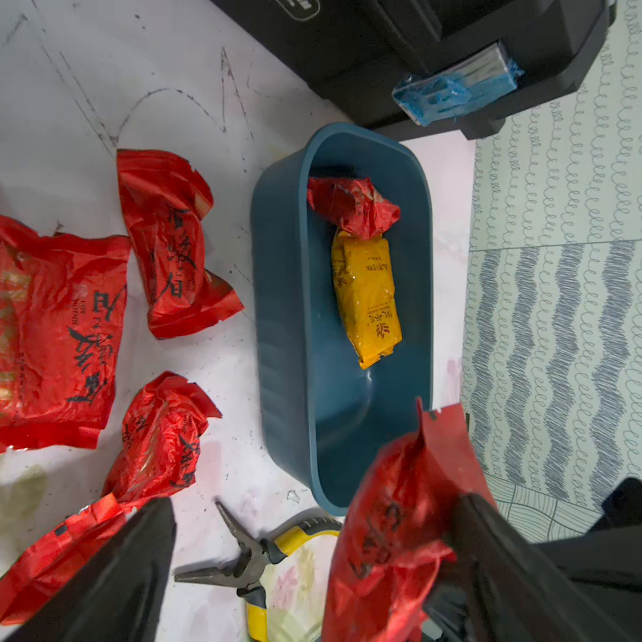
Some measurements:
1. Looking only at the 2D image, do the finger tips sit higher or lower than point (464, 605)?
higher
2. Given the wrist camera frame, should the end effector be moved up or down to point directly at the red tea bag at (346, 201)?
up
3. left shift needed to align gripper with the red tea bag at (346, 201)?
no
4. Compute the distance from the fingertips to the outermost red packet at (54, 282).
14.0 cm
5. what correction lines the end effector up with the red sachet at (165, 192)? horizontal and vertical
left: 7.4 cm, up: 5.7 cm
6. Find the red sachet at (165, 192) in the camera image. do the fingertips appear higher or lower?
lower
